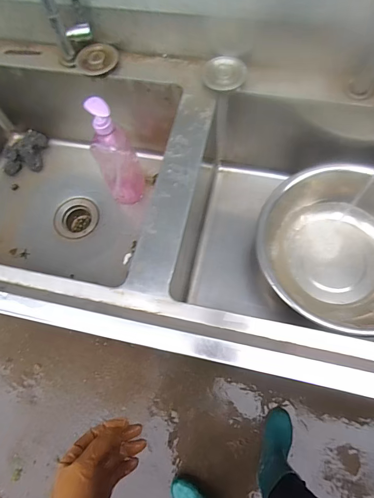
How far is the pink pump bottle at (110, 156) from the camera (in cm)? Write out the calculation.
Edges: (88, 98), (136, 202)
Actual size ≈ 24.9 cm
Size in pixels = √((136 − 88)² + (202 − 98)²) = 115 px
Focal length ≈ 340 px
Distance from the camera = focal length × actual size ÷ size in pixels = 340 × 24.9 ÷ 115 = 73.6 cm
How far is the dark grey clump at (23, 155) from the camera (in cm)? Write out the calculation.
Edges: (31, 129), (31, 171)
Actual size ≈ 11.1 cm
Size in pixels = 171 − 129 = 42 px
Distance from the camera = focal length × actual size ÷ size in pixels = 340 × 11.1 ÷ 42 = 89.9 cm
